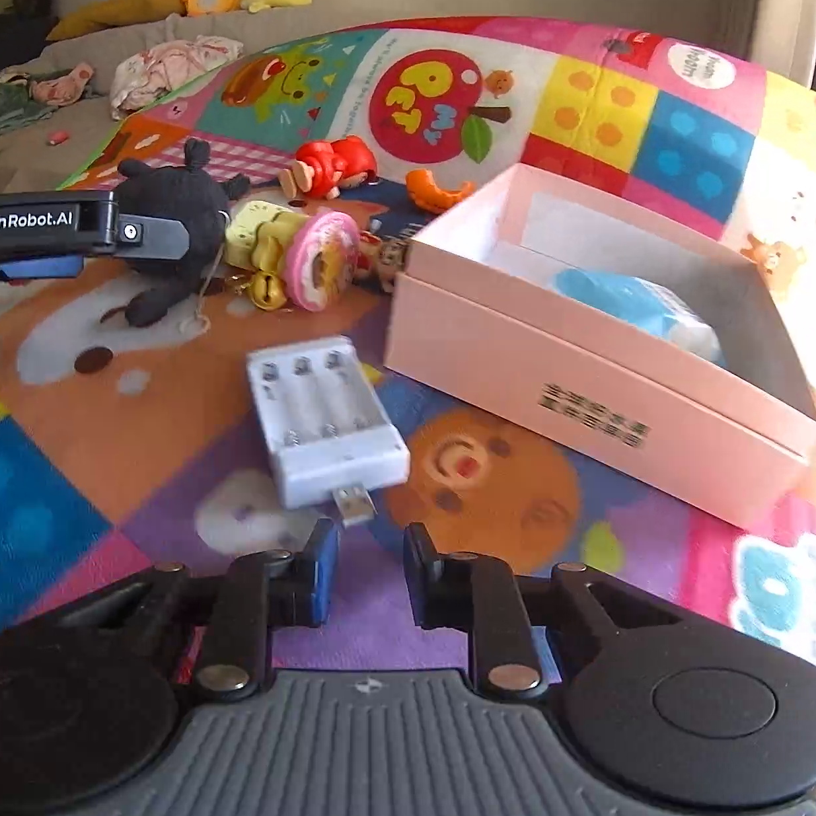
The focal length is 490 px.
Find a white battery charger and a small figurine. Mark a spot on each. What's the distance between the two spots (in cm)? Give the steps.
White battery charger: at (334, 445), depth ≈ 16.9 cm
Small figurine: at (323, 168), depth ≈ 36.2 cm
Offset across the image ≈ 21.1 cm
Depth offset = 36.2 − 16.9 = 19.3 cm
Total distance = √(offset across the image² + depth offset²) = √(21.1² + 19.3²) = 28.6 cm
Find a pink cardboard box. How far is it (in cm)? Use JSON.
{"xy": [478, 328], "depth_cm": 19.9}
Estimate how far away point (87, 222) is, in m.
0.129
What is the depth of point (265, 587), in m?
0.084
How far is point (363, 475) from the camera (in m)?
0.168
